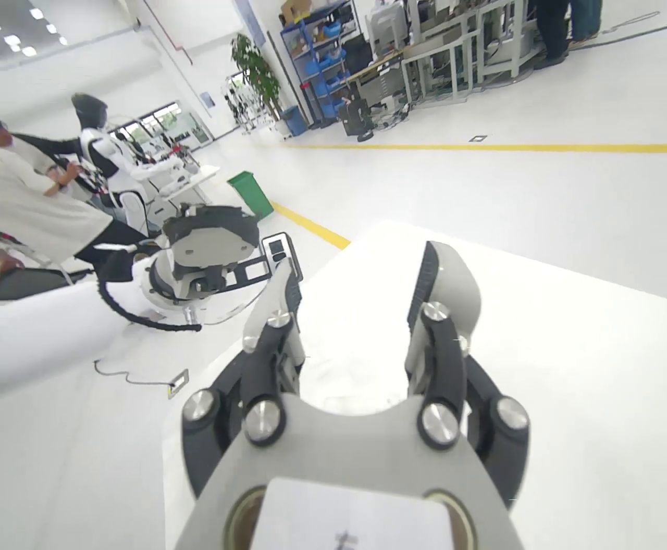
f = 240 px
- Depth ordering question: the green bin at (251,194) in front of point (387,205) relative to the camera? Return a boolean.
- false
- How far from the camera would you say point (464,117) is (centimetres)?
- roughly 268.0 centimetres
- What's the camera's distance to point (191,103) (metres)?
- roughly 5.288 metres
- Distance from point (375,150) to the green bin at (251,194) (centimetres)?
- roughly 159.9 centimetres
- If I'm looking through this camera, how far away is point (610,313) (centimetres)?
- roughly 28.4 centimetres
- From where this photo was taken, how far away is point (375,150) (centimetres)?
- roughly 293.7 centimetres
